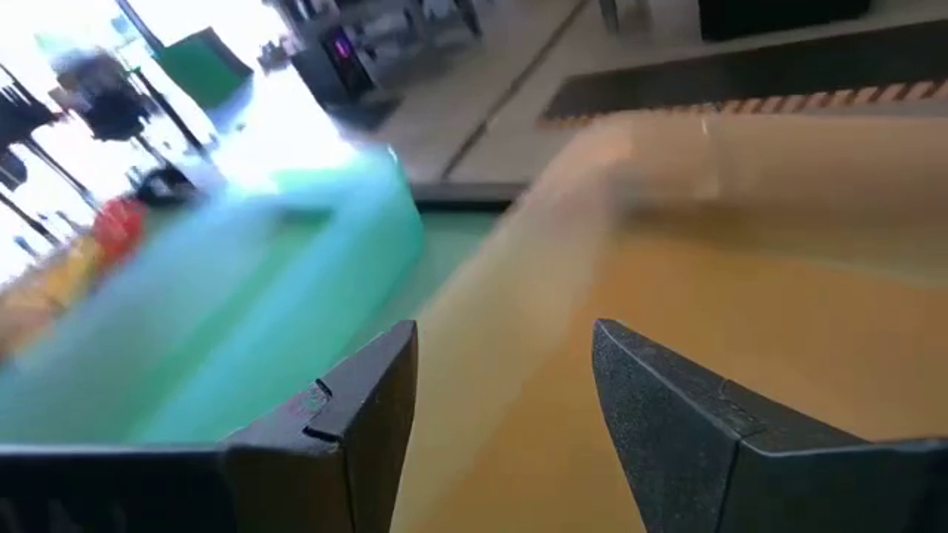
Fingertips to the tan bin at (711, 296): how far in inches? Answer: 5.4
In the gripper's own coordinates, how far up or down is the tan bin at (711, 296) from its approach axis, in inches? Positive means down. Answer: 1.2
